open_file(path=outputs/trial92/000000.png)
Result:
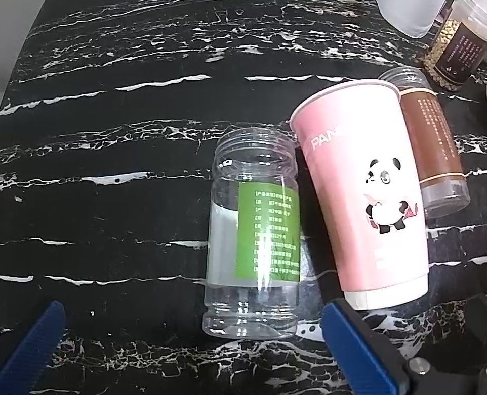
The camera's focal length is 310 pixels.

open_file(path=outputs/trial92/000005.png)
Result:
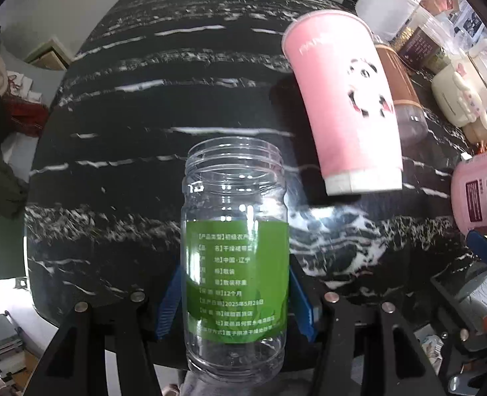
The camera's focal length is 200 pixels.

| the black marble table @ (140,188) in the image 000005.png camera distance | 15.5 cm |
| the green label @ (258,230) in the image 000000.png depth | 17.6 cm |
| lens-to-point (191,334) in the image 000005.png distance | 8.2 cm |
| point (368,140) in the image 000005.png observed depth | 10.3 cm |
